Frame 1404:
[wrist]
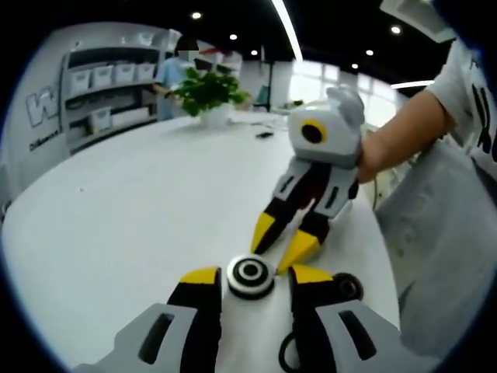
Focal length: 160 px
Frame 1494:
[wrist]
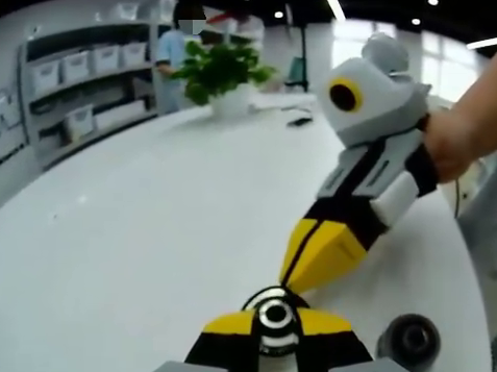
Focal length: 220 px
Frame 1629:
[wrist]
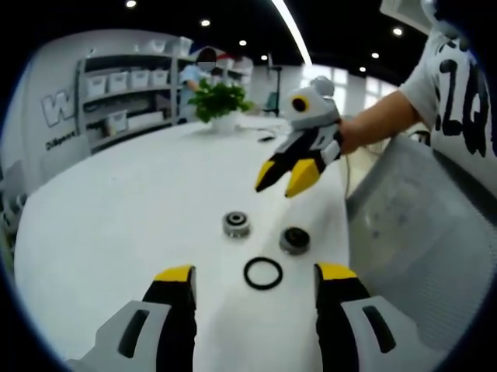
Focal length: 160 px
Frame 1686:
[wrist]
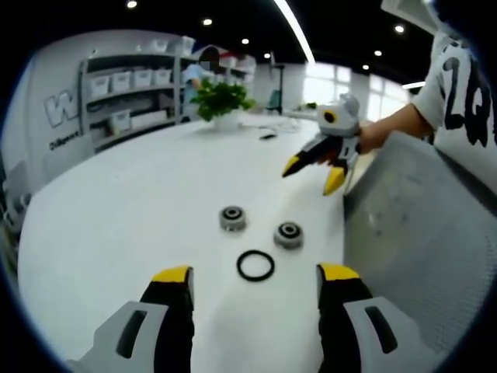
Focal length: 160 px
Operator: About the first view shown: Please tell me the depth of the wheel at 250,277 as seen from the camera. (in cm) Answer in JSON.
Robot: {"estimate_cm": 12.5}
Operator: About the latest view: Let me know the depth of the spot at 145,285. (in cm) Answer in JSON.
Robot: {"estimate_cm": 14.5}
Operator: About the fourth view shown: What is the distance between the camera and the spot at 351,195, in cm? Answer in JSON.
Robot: {"estimate_cm": 32.5}
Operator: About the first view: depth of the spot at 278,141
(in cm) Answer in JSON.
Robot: {"estimate_cm": 60.3}
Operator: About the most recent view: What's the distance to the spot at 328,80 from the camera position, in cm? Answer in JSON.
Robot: {"estimate_cm": 345.3}
